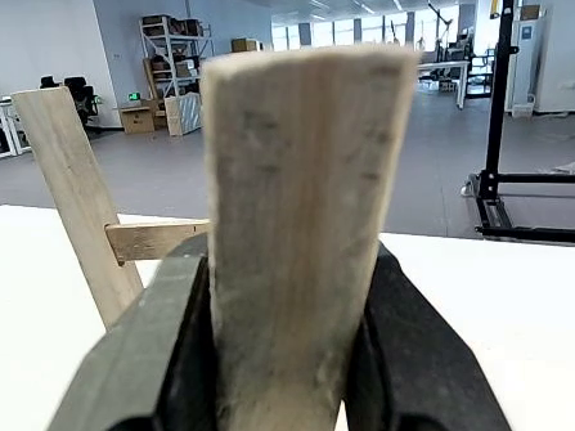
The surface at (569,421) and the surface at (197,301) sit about 0.27 m from each other.
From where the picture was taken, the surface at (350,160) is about 0.06 m away.
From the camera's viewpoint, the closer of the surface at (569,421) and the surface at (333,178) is the surface at (333,178).
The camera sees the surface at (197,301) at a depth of 0.06 m.
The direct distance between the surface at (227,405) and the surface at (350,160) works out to 0.05 m.
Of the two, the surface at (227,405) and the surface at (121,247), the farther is the surface at (121,247).
